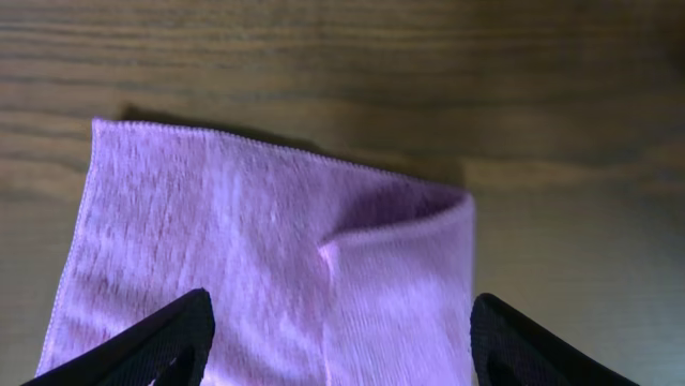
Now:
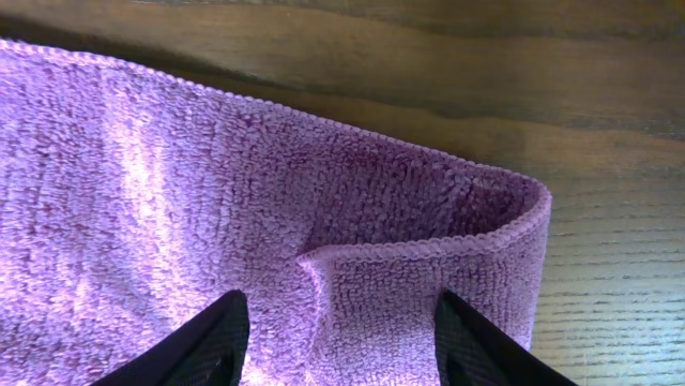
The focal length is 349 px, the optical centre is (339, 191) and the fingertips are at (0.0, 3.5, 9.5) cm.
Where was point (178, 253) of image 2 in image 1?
[244, 245]
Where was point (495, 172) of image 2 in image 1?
[438, 186]
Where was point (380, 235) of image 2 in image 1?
[368, 227]
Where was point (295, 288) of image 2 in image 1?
[316, 268]
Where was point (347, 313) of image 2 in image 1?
[348, 275]
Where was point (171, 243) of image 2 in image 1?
[240, 239]
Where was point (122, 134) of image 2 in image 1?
[215, 173]
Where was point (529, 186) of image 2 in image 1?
[457, 194]
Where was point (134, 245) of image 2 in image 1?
[217, 241]
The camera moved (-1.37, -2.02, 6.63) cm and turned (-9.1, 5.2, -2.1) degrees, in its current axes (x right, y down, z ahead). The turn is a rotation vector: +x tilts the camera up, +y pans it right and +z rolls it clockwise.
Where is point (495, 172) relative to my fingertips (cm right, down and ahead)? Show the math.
In image 1: (438, 186)
Lens distortion: small
With the camera's turn undone = (438, 186) rotated by (9.1, -5.2, 2.1) degrees = (407, 134)
Parallax in x = 407 - 495 = -88 px
Pixels from centre = 407 - 339 = 68 px
Depth = (focal length × move right - pixels from centre × move ahead) / parallax = (349 × (-1.37) - 68 × 6.63) / (-88) = (-478.13 - 450.84) / (-88) = -928.97 / (-88) = 10.6 cm
Right of the camera = (x - centre x) × depth / focal length = (495 - 339) × 10.6 / 349 = 4.7 cm
Down from the camera = (y - centre y) × depth / focal length = (172 - 191) × 10.6 / 349 = -0.6 cm
Offset = (right, down, depth) - fingertips = (4.7, -0.6, 10.6) - (0.0, 3.5, 9.5) = (4.7, -4.1, 1.1) cm
If I closed now, would that point be between the fingertips? no
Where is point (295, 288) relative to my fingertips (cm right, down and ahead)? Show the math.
In image 1: (316, 268)
Lens distortion: small
With the camera's turn undone = (316, 268) rotated by (9.1, -5.2, 2.1) degrees = (283, 210)
Parallax in y = 210 - 288 = -78 px
Pixels from centre = 210 - 191 = 19 px
Depth = (focal length × move down - pixels from centre × move ahead) / parallax = (349 × (-2.02) - 19 × 6.63) / (-78) = (-704.98 - 125.97) / (-78) = -830.95 / (-78) = 10.7 cm
Right of the camera = (x - centre x) × depth / focal length = (295 - 339) × 10.7 / 349 = -1.3 cm
Down from the camera = (y - centre y) × depth / focal length = (288 - 191) × 10.7 / 349 = 3.0 cm
Offset = (right, down, depth) - fingertips = (-1.3, 3.0, 10.7) - (0.0, 3.5, 9.5) = (-1.3, -0.5, 1.2) cm
If I closed now, would that point be between the fingertips? maybe
